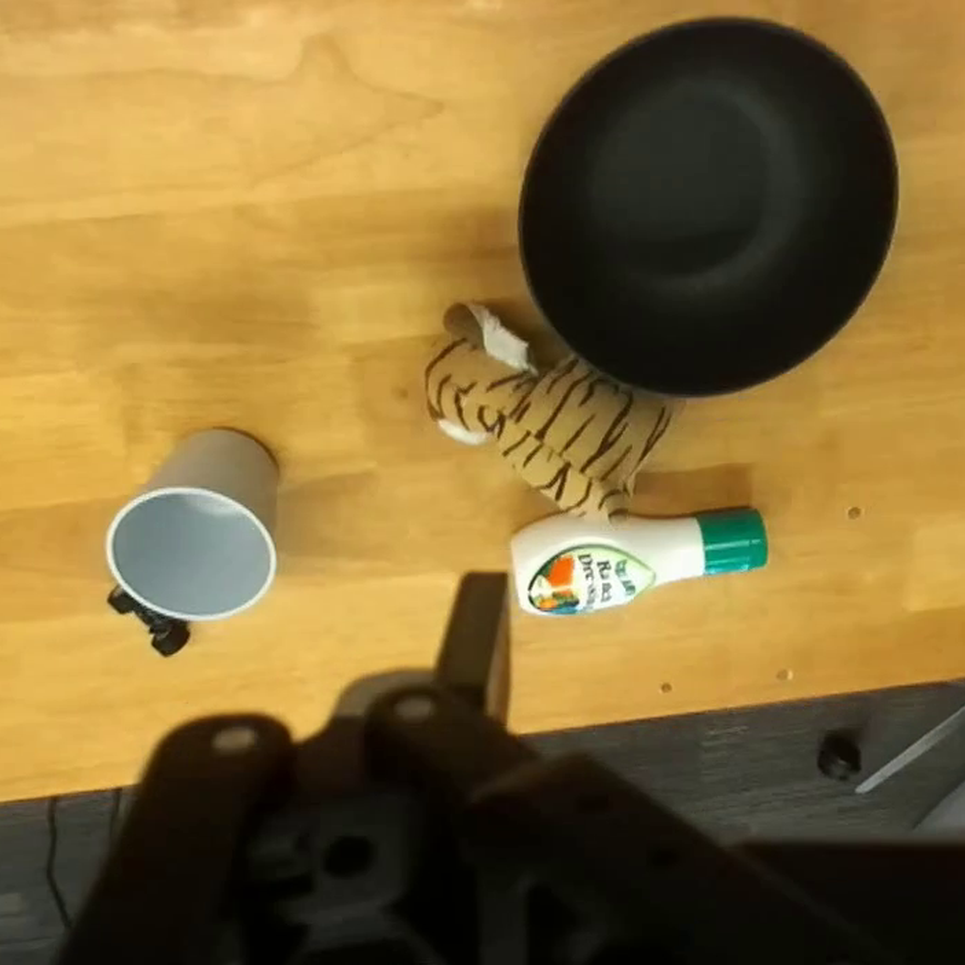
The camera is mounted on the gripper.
Which side of the image centre is crowded by the green cap seen at <733, 534>, left or right?
Right
If the image were mirrored left to right before planning, on which side, right or left, would the green cap seen at <733, 534> appear?
Left
If a scanner swept across the photo starting from its right edge, which would it reach first, the white cup or the white bottle seen at <587, 561>?
The white bottle
Is the round black bowl seen at <710, 180> closer to the image's left edge than to its right edge?
No
If this photo were printed on clear film and viewed from the back, would the white cup be on the right or left of the white bottle seen at <587, 561>?
Right
